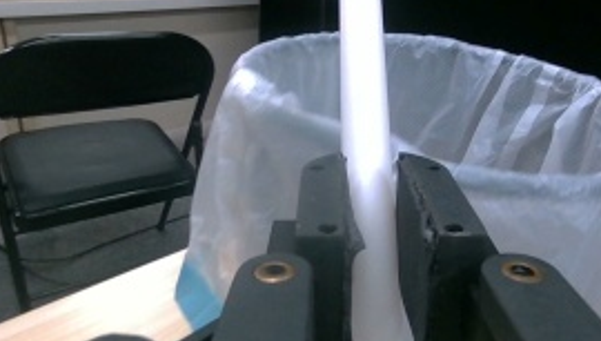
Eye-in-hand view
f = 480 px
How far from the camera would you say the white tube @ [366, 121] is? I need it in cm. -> The white tube @ [366, 121] has a depth from the camera of 12.1 centimetres.
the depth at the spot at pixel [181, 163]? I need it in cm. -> Relative to the camera, the spot at pixel [181, 163] sits at a depth of 120.3 centimetres.
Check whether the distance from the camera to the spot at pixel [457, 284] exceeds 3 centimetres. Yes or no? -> Yes
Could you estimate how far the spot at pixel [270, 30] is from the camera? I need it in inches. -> Seen from the camera, the spot at pixel [270, 30] lies at a depth of 58.9 inches.
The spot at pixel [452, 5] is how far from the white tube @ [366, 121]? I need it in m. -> The 3D distance between the white tube @ [366, 121] and the spot at pixel [452, 5] comes to 1.351 metres.
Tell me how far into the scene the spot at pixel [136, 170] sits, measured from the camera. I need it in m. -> The distance from the camera to the spot at pixel [136, 170] is 1.160 metres.
